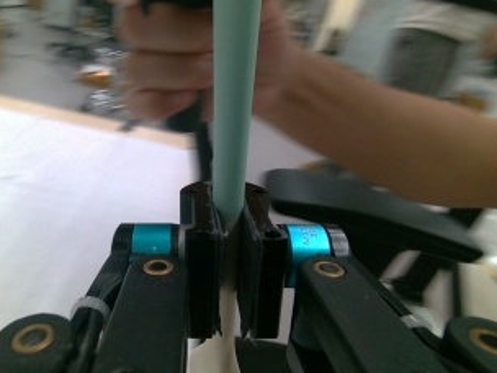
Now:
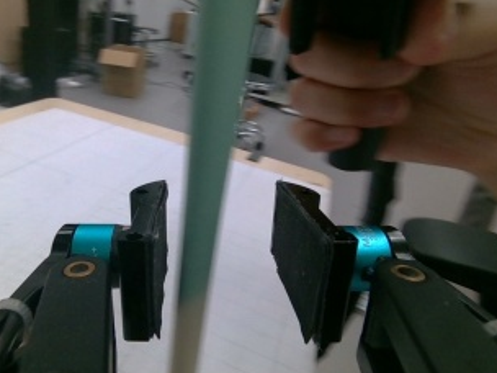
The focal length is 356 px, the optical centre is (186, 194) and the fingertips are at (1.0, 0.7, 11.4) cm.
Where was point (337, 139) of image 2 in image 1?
[178, 103]
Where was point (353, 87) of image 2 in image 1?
[189, 52]
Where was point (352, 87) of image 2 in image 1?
[188, 52]
